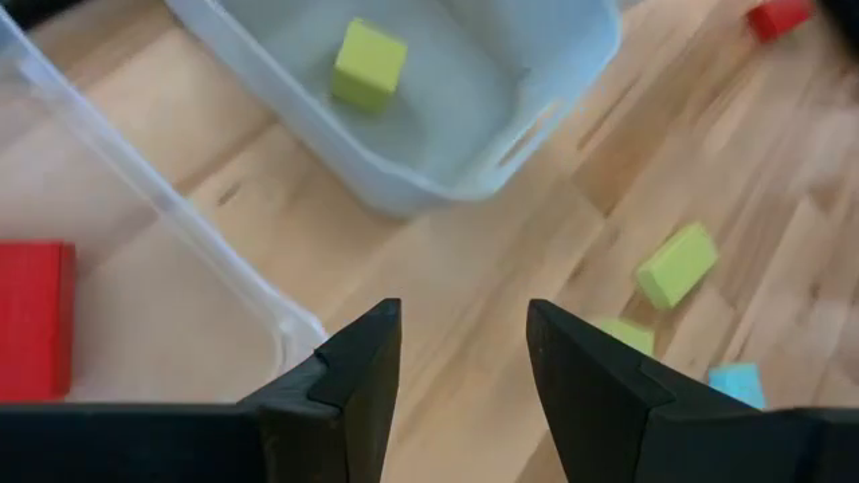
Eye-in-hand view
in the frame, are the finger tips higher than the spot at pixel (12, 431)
Yes
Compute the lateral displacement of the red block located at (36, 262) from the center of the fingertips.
Left: 16.1 centimeters
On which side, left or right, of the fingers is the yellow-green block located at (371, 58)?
Left
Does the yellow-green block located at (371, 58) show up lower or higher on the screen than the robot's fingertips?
Higher
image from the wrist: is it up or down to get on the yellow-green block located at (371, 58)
Up
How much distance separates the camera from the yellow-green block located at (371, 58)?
21.5 centimeters
